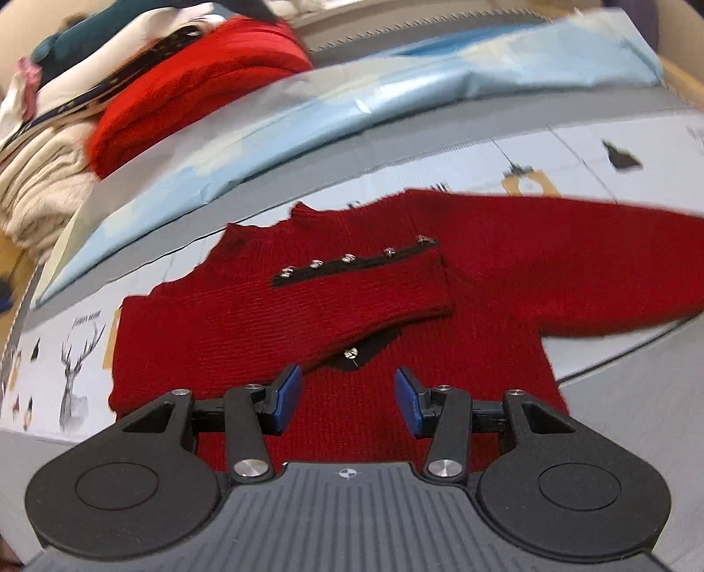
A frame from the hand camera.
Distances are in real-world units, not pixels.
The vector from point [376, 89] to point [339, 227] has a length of 32.8 centimeters.
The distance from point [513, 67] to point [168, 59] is 70.4 centimeters.
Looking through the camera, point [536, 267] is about 25.6 centimeters away.
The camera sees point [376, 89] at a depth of 49.6 centimeters.
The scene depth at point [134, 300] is 37.3 centimeters.
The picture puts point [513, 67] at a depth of 42.4 centimeters.
